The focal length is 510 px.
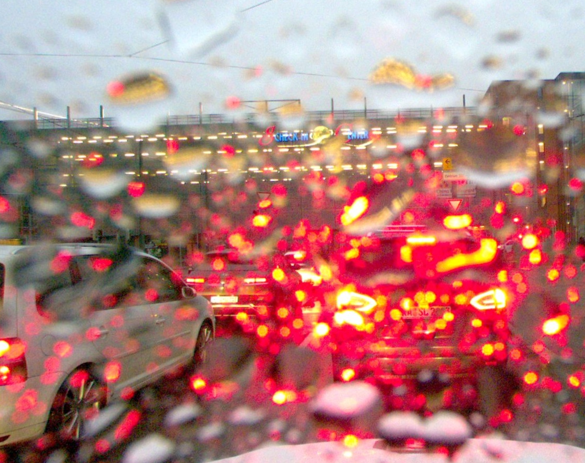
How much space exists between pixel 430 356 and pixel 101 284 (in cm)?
297

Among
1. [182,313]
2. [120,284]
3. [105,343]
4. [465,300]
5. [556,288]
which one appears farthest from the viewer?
[556,288]

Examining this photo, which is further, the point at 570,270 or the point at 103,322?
the point at 570,270

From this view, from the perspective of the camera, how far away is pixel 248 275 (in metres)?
10.5

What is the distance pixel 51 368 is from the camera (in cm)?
419

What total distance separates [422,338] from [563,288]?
38.2 ft

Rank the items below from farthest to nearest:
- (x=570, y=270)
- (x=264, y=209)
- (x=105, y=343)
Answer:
(x=264, y=209)
(x=570, y=270)
(x=105, y=343)

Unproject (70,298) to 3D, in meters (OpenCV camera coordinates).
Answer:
(-1.61, 0.51, 4.37)

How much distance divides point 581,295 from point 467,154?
15.2m

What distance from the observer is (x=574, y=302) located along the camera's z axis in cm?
1071

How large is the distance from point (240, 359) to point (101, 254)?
18.5 feet

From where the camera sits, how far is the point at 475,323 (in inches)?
177

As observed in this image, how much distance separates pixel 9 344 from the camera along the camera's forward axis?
403 centimetres

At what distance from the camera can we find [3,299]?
402cm

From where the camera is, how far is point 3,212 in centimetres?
420

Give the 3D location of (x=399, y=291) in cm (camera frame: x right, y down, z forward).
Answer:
(104, 56, 472)

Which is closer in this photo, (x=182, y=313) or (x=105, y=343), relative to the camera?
(x=105, y=343)

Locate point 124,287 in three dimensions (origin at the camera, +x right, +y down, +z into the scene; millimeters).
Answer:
(-1537, 536, 5430)

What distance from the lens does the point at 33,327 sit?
13.5 feet

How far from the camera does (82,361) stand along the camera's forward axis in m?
4.42

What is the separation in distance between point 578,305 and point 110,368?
963 centimetres

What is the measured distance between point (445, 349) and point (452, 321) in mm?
271

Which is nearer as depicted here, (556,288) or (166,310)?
(166,310)
